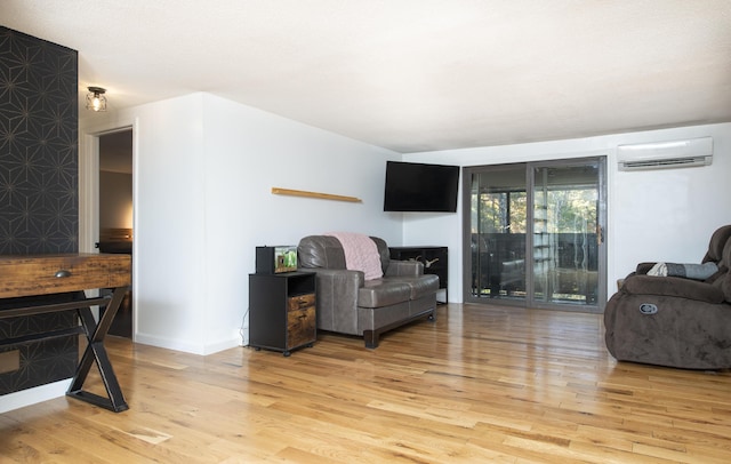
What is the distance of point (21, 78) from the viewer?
8.57 ft

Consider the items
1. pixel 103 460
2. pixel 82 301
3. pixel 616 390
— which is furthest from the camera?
pixel 616 390

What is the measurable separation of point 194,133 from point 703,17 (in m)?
3.41

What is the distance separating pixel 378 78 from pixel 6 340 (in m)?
2.70

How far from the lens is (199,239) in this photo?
376cm

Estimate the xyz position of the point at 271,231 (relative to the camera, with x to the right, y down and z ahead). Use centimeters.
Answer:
(-88, -1, 438)

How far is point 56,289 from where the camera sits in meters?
2.16

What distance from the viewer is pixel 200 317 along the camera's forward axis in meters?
3.75

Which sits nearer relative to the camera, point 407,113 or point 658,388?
point 658,388

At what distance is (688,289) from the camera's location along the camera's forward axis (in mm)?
3299

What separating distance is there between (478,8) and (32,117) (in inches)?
98.6

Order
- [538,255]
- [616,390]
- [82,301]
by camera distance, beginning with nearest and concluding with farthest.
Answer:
[82,301] → [616,390] → [538,255]

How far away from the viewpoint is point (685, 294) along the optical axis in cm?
331

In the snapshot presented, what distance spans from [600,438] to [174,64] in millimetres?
3252

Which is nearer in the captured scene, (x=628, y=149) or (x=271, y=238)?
(x=271, y=238)

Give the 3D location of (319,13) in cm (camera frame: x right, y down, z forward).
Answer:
(-23, -109, 233)

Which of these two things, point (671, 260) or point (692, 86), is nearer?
point (692, 86)

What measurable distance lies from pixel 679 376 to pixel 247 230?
3.43 m

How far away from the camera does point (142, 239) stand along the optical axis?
412 centimetres

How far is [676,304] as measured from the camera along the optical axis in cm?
329

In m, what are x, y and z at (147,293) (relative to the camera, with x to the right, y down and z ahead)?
(-1.89, 0.53, 4.09)

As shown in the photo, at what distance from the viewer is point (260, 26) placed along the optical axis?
2496 mm

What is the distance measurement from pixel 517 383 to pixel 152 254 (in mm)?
3105
